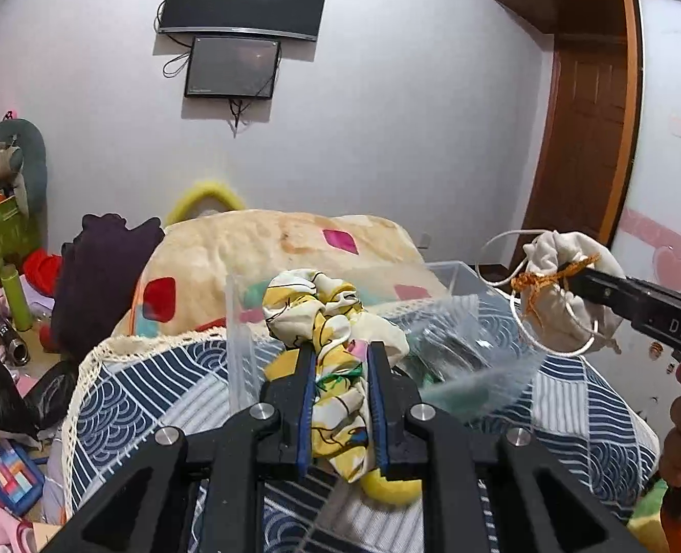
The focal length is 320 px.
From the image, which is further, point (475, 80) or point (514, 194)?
point (514, 194)

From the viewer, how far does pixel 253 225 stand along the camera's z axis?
2.433 ft

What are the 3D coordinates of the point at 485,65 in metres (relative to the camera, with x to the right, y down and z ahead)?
(0.908, -1.327, 1.500)

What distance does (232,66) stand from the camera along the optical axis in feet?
3.496

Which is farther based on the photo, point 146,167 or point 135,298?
point 146,167

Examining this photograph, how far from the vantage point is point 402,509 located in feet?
0.556

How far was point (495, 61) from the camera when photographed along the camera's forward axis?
1.500 meters

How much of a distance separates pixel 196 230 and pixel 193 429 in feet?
1.942

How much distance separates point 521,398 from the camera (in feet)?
0.835

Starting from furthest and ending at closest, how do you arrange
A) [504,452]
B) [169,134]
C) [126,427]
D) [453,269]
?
[169,134]
[453,269]
[126,427]
[504,452]

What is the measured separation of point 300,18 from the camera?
3.448 ft

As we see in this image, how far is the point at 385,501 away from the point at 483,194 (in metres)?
2.161

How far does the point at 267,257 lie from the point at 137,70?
1.189 meters

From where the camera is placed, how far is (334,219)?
2.929 ft

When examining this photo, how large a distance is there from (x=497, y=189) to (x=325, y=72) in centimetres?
143.8

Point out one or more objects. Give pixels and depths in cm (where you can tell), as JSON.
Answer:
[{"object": "clear plastic box", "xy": [456, 330]}, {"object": "pouch", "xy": [555, 310], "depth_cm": 15.1}, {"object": "dark purple garment", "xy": [104, 275], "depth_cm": 51.6}, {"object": "blue patterned bedspread", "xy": [149, 393], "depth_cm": 22.8}, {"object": "beige blanket", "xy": [292, 248], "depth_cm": 70.1}]

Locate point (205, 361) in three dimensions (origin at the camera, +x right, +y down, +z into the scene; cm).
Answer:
(-13.0, 8.2, 27.6)

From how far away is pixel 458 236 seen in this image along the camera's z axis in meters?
2.058
